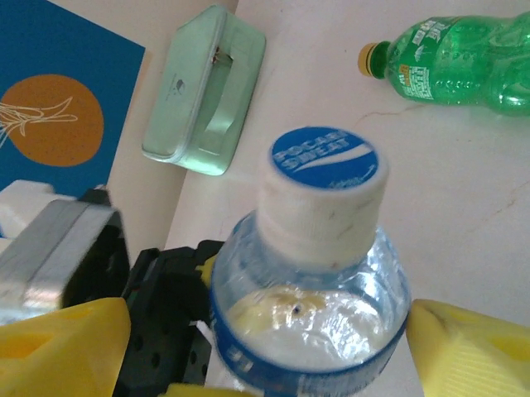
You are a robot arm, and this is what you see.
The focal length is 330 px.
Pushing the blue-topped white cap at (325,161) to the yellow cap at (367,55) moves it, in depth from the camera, farther
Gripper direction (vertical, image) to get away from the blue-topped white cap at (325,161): down.
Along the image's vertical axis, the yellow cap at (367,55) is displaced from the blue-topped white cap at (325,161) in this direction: up.
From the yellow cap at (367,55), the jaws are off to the left as seen in the photo.
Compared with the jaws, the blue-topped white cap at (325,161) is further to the right in the image.
